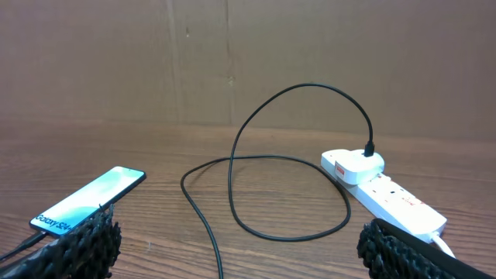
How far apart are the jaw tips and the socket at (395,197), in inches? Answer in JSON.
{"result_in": 12.9}

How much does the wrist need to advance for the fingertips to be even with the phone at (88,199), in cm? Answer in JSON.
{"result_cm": 23.9}

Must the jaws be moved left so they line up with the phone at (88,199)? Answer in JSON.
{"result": true}

